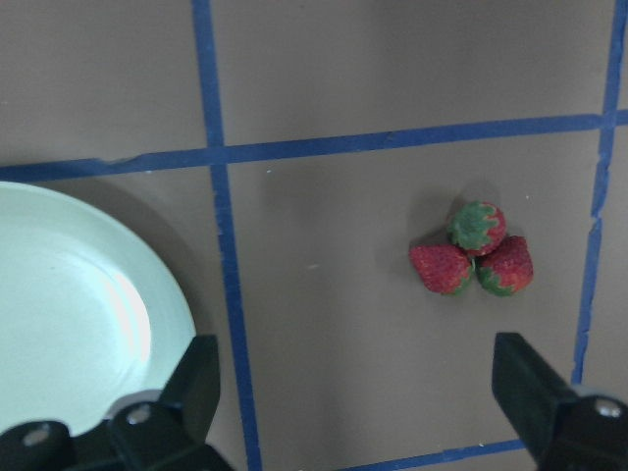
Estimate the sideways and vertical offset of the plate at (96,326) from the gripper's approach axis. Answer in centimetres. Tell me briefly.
The gripper should go 14.6cm to the left and 3.8cm down.
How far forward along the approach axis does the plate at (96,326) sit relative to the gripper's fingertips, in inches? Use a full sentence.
To be level with the plate at (96,326), the gripper must still advance 4.0in.
